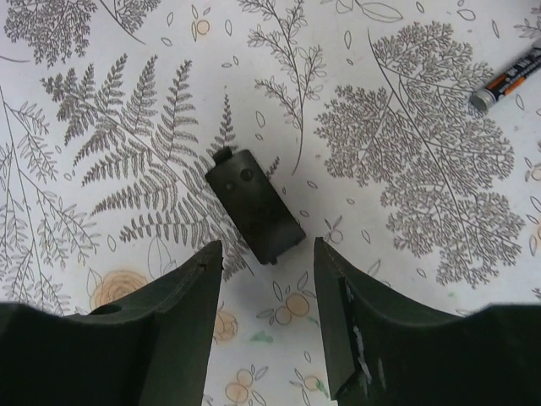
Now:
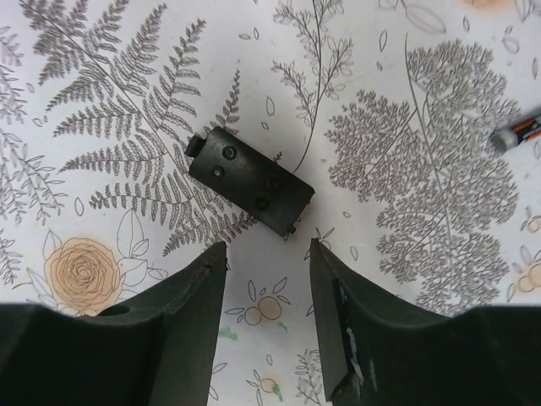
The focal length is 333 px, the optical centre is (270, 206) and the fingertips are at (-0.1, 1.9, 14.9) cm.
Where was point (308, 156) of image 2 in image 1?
[304, 155]
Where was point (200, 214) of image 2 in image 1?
[217, 228]
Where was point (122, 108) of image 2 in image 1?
[134, 149]
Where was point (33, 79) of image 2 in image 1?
[60, 142]
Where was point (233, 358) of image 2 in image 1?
[273, 360]
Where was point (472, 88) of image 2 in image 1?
[441, 60]
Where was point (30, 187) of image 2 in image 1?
[68, 234]
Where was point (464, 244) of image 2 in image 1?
[472, 207]
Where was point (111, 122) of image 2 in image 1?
[127, 163]
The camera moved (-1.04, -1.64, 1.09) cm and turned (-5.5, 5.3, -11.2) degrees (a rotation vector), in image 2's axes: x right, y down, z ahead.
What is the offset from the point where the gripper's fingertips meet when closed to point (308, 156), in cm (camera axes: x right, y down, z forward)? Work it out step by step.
Same point in image 1: (304, 155)
Lens distortion: small
With the camera's turn undone = (304, 155) rotated by (5.5, -5.3, 11.2) degrees = (286, 127)
Shift in y = 127 - 156 = -29 px
Pixels from centre = 127 - 206 = -79 px
Depth = (focal length × move down - pixels from centre × move ahead) / shift = (333 × (-1.64) - (-79) × 1.09) / (-29) = (-546.12 - (-86.11)) / (-29) = -460.01 / (-29) = 15.9 cm
Right of the camera = (x - centre x) × depth / focal length = (308 - 270) × 15.9 / 333 = 1.8 cm
Down from the camera = (y - centre y) × depth / focal length = (156 - 206) × 15.9 / 333 = -2.4 cm
From the fingertips = (right, down, depth) - fingertips = (1.8, -2.4, 15.9) - (-0.1, 1.9, 14.9) = (1.9, -4.3, 1.0) cm
Between the fingers? no
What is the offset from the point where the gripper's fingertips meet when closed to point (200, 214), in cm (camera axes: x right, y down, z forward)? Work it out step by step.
Same point in image 1: (217, 228)
Lens distortion: small
With the camera's turn undone = (217, 228) rotated by (5.5, -5.3, 11.2) degrees = (185, 182)
Shift in y = 182 - 214 = -32 px
Pixels from centre = 182 - 206 = -24 px
Depth = (focal length × move down - pixels from centre × move ahead) / shift = (333 × (-1.64) - (-24) × 1.09) / (-32) = (-546.12 - (-26.16)) / (-32) = -519.96 / (-32) = 16.2 cm
Right of the camera = (x - centre x) × depth / focal length = (200 - 270) × 16.2 / 333 = -3.4 cm
Down from the camera = (y - centre y) × depth / focal length = (214 - 206) × 16.2 / 333 = 0.4 cm
From the fingertips = (right, down, depth) - fingertips = (-3.4, 0.4, 16.2) - (-0.1, 1.9, 14.9) = (-3.3, -1.5, 1.3) cm
Between the fingers? no
